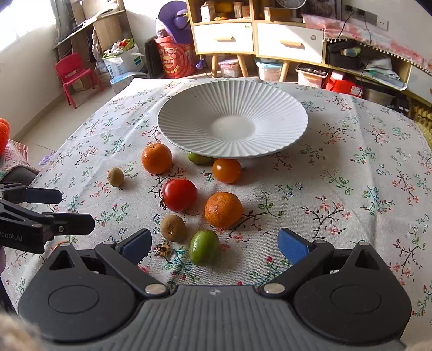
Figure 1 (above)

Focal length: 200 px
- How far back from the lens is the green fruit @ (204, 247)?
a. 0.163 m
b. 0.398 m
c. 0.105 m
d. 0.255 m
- a. 0.163 m
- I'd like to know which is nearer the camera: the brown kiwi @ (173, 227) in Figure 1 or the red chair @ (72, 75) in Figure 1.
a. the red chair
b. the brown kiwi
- b. the brown kiwi
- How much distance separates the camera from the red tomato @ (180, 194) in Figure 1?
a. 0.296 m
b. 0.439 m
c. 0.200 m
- c. 0.200 m
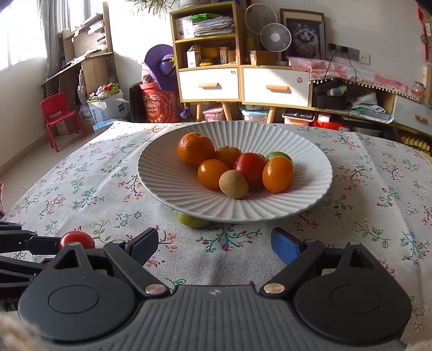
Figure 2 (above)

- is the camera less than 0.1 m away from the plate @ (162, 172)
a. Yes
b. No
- b. No
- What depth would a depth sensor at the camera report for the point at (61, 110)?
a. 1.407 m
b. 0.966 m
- a. 1.407 m
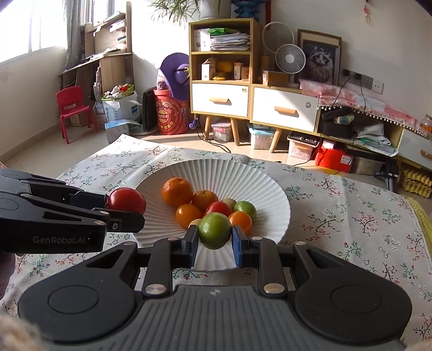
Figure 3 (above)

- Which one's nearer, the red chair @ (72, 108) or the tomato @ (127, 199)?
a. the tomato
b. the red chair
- a. the tomato
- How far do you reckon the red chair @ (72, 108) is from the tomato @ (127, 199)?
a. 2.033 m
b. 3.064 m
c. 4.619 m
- a. 2.033 m
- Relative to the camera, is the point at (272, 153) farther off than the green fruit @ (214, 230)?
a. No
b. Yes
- b. Yes
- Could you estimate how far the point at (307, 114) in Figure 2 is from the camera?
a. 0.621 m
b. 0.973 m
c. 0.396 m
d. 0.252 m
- b. 0.973 m
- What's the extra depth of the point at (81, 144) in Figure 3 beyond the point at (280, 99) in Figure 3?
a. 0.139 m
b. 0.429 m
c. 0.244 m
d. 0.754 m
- b. 0.429 m
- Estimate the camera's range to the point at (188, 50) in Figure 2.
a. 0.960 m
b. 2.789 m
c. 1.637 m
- a. 0.960 m
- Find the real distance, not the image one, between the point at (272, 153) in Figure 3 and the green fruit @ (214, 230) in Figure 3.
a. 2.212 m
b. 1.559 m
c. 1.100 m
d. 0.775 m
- c. 1.100 m
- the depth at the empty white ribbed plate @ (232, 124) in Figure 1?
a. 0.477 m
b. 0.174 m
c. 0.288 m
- c. 0.288 m
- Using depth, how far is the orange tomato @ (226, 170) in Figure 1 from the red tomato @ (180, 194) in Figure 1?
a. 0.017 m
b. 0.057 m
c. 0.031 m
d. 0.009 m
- b. 0.057 m
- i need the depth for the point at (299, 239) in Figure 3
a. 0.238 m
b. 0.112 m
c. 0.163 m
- a. 0.238 m
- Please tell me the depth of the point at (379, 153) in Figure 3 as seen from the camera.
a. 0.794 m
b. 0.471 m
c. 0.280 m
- a. 0.794 m
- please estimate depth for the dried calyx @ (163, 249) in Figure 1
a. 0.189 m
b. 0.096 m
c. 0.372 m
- a. 0.189 m
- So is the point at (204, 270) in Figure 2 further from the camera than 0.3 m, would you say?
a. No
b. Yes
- a. No
